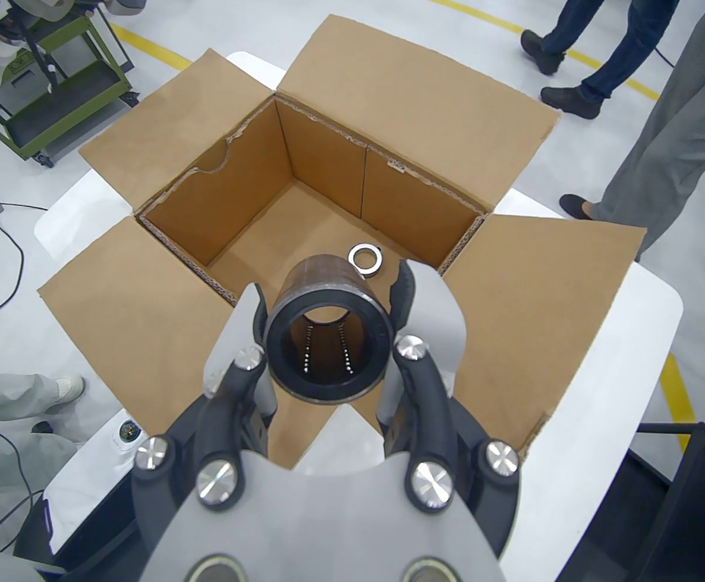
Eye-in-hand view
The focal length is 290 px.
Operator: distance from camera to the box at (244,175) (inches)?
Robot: 15.3 inches
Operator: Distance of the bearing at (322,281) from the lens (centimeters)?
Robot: 10.6 centimeters
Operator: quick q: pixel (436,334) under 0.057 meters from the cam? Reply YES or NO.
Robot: NO
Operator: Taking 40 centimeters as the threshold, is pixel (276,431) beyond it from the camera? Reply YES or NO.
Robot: NO
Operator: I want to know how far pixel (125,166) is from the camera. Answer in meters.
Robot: 0.305 meters
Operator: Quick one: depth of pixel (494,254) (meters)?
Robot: 0.255 meters
